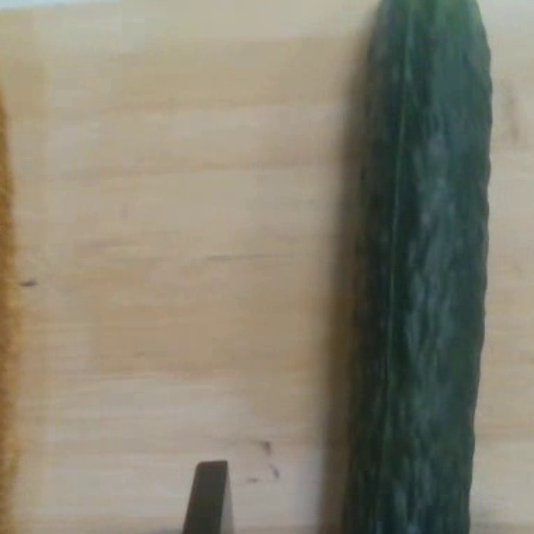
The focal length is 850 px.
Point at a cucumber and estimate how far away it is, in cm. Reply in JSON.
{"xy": [427, 167], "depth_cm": 24.1}
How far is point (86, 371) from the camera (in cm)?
27.2
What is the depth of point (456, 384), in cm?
22.9
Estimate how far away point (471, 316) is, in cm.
23.5
